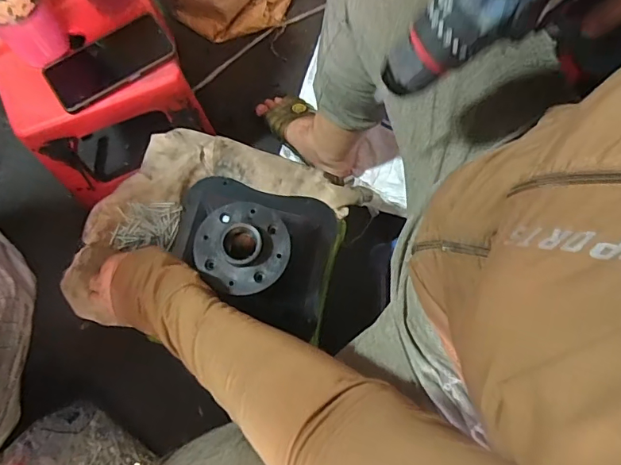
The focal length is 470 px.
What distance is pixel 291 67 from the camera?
3.013ft

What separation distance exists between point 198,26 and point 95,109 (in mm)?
373

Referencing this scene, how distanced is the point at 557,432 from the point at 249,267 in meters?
0.35

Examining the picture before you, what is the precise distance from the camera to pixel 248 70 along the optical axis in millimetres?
899

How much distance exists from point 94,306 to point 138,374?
0.35 m

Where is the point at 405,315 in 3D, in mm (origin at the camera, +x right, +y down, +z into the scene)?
(82, 72, 402)

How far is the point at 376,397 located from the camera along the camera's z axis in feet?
0.97

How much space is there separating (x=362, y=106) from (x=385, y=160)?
247 mm

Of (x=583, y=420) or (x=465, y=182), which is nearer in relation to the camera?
(x=583, y=420)

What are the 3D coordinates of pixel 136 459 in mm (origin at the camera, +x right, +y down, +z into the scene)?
(-254, 332, 684)

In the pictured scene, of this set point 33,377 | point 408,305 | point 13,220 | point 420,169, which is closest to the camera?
point 408,305

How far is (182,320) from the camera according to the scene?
0.40 metres

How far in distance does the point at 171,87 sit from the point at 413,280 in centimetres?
43.8

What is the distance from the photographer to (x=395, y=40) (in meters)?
0.46

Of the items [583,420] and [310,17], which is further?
[310,17]

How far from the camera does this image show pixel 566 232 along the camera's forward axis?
0.20m

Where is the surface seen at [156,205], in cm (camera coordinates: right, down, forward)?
(-18.1, -3.1, 54.8)

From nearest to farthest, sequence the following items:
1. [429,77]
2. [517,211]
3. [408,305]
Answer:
1. [517,211]
2. [429,77]
3. [408,305]

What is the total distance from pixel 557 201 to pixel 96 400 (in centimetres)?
76.9

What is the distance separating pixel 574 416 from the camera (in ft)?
0.49

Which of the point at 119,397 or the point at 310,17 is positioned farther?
the point at 310,17

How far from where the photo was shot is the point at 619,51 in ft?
1.23

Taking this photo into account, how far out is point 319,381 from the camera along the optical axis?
0.33m
